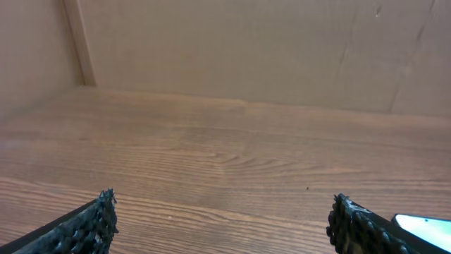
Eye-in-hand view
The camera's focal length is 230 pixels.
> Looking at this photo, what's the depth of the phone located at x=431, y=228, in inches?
10.7
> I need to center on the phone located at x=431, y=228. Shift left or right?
right
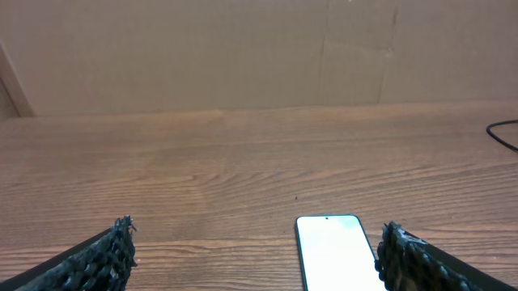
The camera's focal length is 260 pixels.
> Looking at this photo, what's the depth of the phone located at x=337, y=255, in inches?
10.6
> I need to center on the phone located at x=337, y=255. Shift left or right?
right
